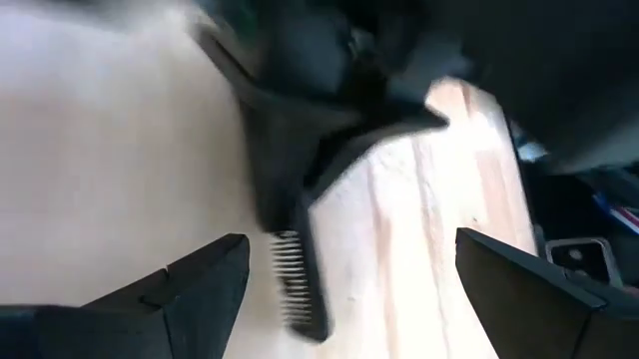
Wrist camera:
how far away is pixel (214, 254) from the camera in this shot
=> 8.2 cm
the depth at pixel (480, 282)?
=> 9.1 cm
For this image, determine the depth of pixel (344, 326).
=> 15.8 cm
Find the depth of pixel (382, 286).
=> 18.0 cm
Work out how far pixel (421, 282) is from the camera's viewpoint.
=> 20.2 cm
